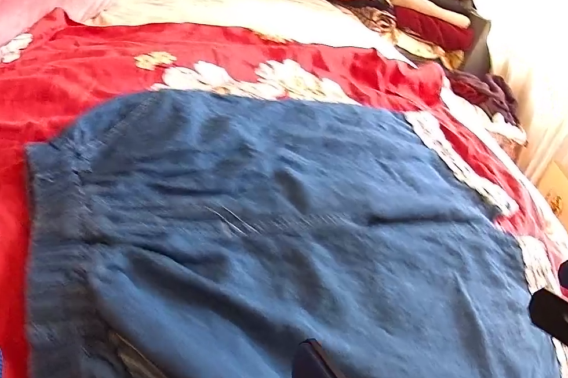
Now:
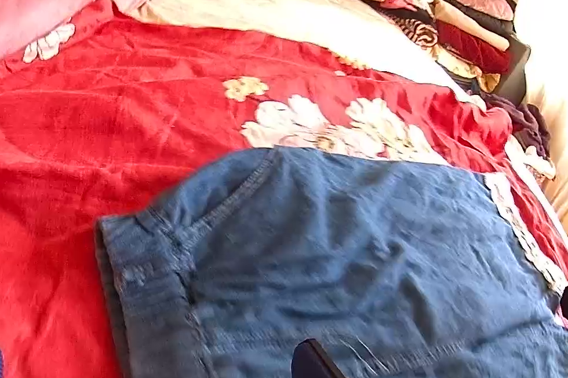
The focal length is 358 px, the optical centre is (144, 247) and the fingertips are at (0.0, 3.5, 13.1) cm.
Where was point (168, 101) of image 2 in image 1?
[90, 74]
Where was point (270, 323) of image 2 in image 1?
[140, 194]
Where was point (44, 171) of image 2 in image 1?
out of view
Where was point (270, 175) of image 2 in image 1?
[153, 106]
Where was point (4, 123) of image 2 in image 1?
out of view
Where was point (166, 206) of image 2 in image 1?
[68, 130]
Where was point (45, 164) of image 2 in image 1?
out of view
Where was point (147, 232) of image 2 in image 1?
[56, 149]
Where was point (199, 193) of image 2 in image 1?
[96, 121]
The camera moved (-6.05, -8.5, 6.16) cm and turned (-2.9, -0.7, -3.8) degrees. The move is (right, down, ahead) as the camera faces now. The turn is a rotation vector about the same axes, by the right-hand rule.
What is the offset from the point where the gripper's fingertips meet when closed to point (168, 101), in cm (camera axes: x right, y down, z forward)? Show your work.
In image 1: (90, 74)
Lens distortion: too large to triangulate
Estimated depth: about 27.7 cm
Right of the camera: about 2.0 cm
Down from the camera: about -12.0 cm
Offset = (right, down, depth) - fingertips = (2.0, -12.0, 27.7) - (0.0, 3.5, 13.1) = (2.0, -15.5, 14.6) cm
Between the fingers? no
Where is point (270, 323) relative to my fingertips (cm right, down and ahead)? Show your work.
In image 1: (140, 194)
Lens distortion: small
With the camera's turn undone = (140, 194) rotated by (2.9, 0.7, 3.8) degrees = (149, 175)
Disparity in y = 175 - 323 = -148 px
Pixels from centre = 175 - 247 = -72 px
Depth = (focal length * move down - pixels from centre * move ahead) / disparity = (358 * (-8.5) - (-72) * 6.16) / (-148) = (-3043 - (-443.52)) / (-148) = -2599.48 / (-148) = 17.6 cm
Right of the camera: about 6.6 cm
Down from the camera: about 4.0 cm
Offset = (right, down, depth) - fingertips = (6.6, 4.0, 17.6) - (0.0, 3.5, 13.1) = (6.6, 0.5, 4.5) cm
Between the fingers? no
